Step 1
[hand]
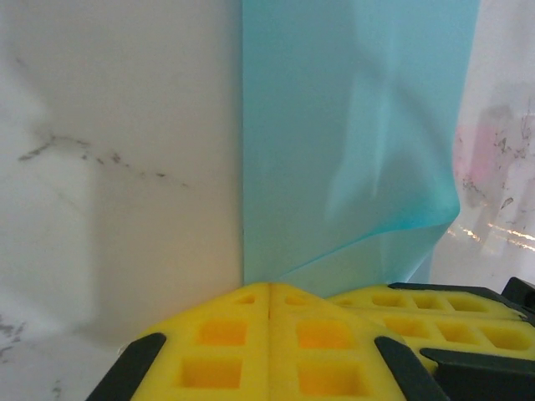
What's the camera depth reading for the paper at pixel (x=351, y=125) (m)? 0.094 meters from the camera.
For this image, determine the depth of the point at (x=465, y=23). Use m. Somewhere near 0.112 meters.
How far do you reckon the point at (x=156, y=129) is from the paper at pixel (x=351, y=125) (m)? Straight line: 0.056 meters.
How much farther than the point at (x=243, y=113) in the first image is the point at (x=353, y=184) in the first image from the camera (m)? Something like 0.028 meters.
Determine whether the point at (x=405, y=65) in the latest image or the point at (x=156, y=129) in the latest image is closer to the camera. Pretty sure it's the point at (x=156, y=129) in the latest image.
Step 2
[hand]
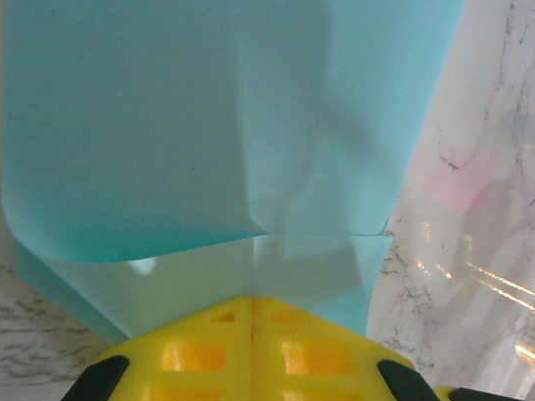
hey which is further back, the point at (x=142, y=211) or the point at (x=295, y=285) It's the point at (x=295, y=285).
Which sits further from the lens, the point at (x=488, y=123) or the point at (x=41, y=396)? The point at (x=488, y=123).
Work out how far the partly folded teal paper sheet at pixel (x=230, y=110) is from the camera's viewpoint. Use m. Looks like 0.070 meters.
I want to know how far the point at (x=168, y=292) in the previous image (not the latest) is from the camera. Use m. I'd estimate 0.075 meters.
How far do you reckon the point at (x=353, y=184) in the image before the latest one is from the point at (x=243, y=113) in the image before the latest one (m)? Just about 0.045 meters.
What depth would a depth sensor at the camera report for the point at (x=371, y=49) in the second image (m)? The camera is 0.088 meters from the point at (x=371, y=49) in the second image.
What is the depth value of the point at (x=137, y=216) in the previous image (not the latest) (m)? I'd estimate 0.066 meters.
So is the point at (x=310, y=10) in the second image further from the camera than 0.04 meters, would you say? yes
